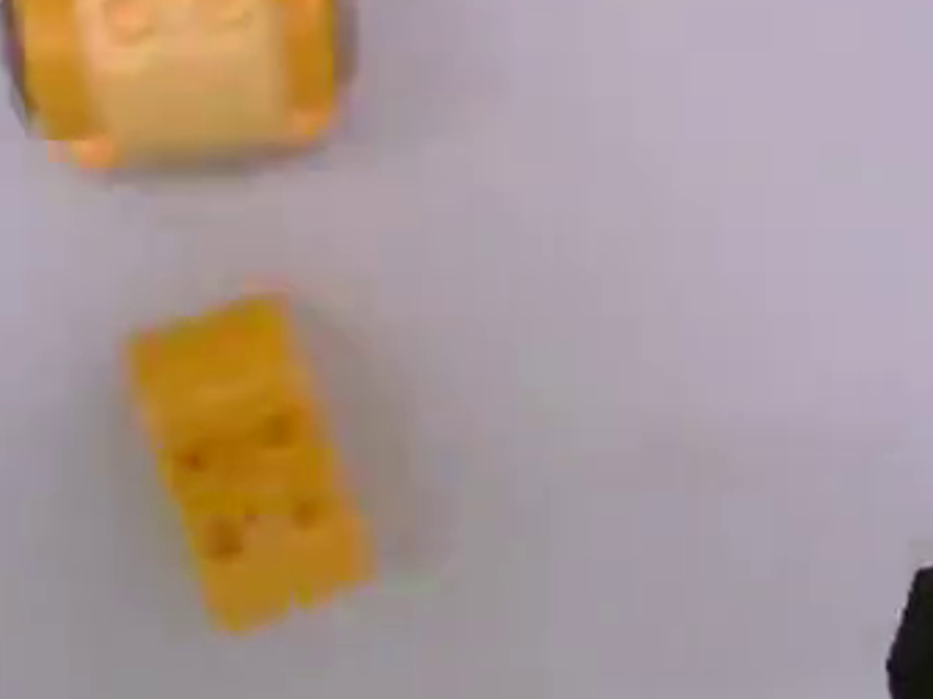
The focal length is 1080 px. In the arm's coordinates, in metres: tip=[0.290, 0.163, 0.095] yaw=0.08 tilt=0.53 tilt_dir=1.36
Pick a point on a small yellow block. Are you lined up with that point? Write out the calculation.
Small yellow block: pixel (246, 463)
Going straight down, the gripper lands at: (292, 457)
Gap right in the image: about -0.009 m
Gap up in the image: about -0.001 m
Image right, in the arm's axes = (cos(yaw), sin(yaw)) = (cos(0.08), sin(0.08)) = (0.997, 0.080)
Image up, in the arm's axes = (-sin(yaw), cos(yaw)) = (-0.080, 0.997)
Move = gap right * image right + gap up * image up = -0.009 * (0.997, 0.080) + (-0.001) * (-0.080, 0.997) = (-0.009, -0.002) m
New position = tip + move = (0.290, 0.163) + (-0.009, -0.002) = (0.281, 0.161) m
Distance to move = sqrt((-0.009)^2 + (-0.002)^2) = 0.009 m
Lined up (within 0.02 m)? 0.009 < 0.02, so yes
